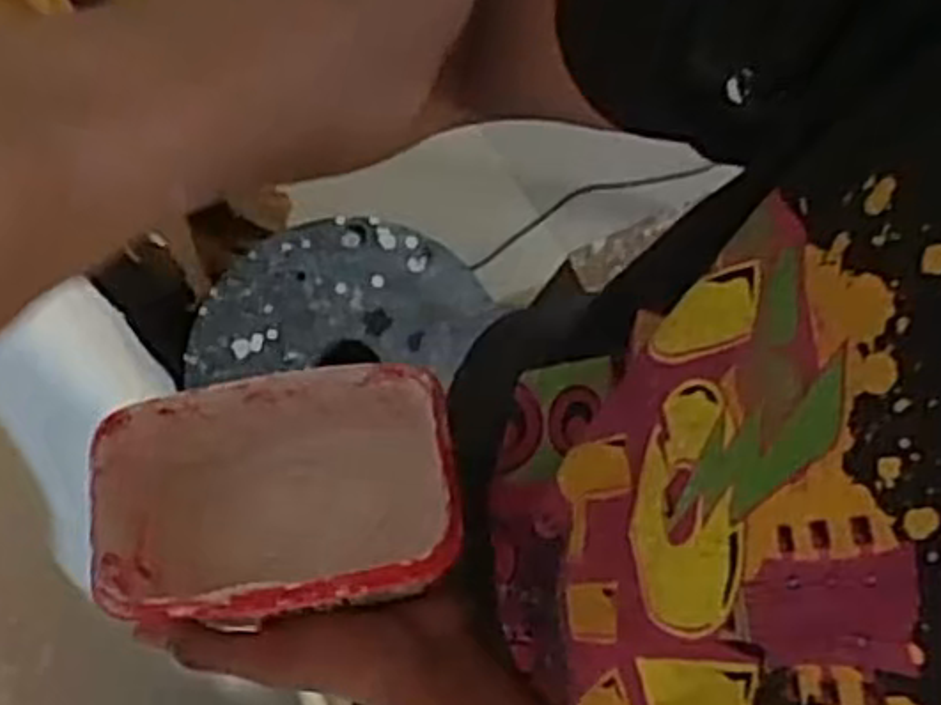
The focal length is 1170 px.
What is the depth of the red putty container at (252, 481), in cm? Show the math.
Endpoints: (89, 530), (455, 477)
True size ≈ 16.4 cm
Apparent size = √((455 - 89)² + (530 - 477)²) = 370 px
Distance = focal length × true size / apparent size = 1170 × 16.4 / 370 = 51.9 cm
